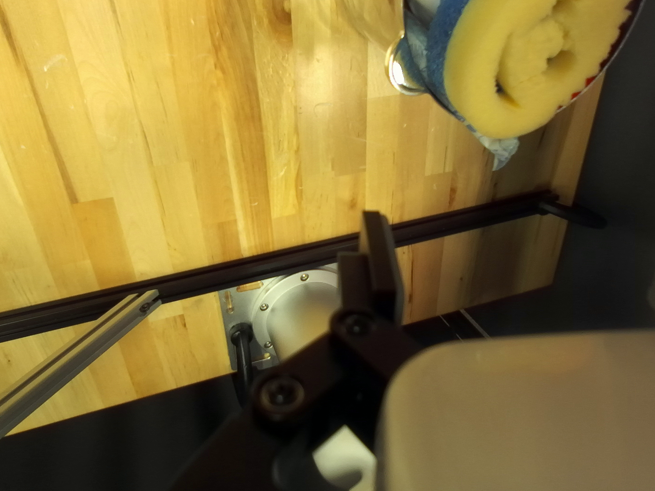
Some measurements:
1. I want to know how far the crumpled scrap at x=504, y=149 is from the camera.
Estimated at 29.1 centimetres.
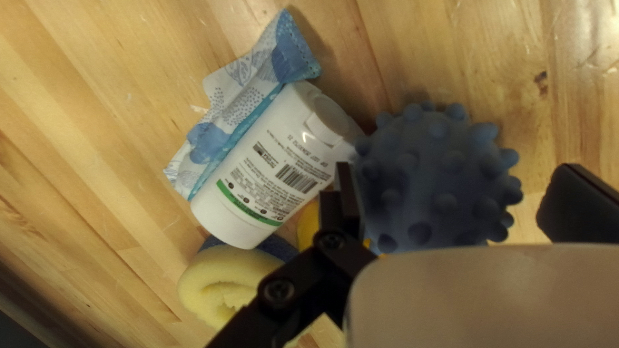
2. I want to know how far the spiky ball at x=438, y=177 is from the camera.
Estimated at 12.9 centimetres.
